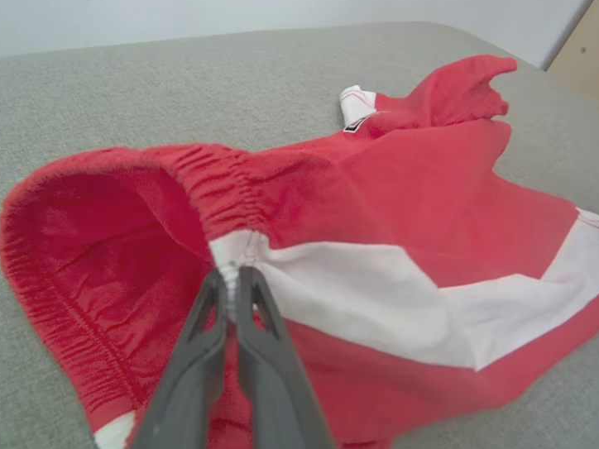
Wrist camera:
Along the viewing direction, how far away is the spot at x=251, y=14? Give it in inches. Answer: 23.5 inches
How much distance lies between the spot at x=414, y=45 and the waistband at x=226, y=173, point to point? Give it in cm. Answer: 45.6 centimetres
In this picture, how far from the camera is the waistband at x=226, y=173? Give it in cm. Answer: 10.9 centimetres
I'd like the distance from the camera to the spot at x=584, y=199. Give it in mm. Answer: 333 millimetres
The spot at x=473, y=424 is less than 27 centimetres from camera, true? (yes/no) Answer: yes
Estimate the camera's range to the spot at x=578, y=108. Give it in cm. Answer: 48.2 centimetres
